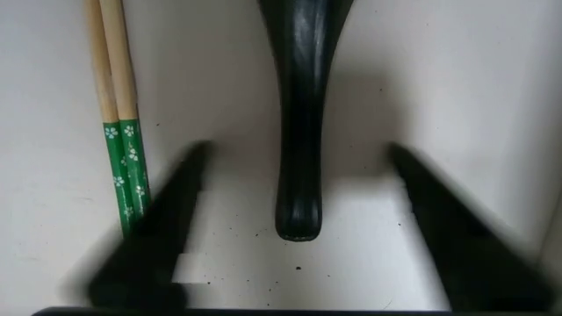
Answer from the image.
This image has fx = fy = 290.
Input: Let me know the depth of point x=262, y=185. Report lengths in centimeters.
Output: About 14.1 centimeters.
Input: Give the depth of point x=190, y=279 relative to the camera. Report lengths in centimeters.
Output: Somewhere near 15.6 centimeters.
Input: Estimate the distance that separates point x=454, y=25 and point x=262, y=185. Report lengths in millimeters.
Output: About 109 millimeters, straight-line.
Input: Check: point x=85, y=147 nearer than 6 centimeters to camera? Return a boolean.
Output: False
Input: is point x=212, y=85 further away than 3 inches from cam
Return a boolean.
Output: True
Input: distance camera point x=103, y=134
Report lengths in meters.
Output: It's roughly 0.138 meters from the lens.
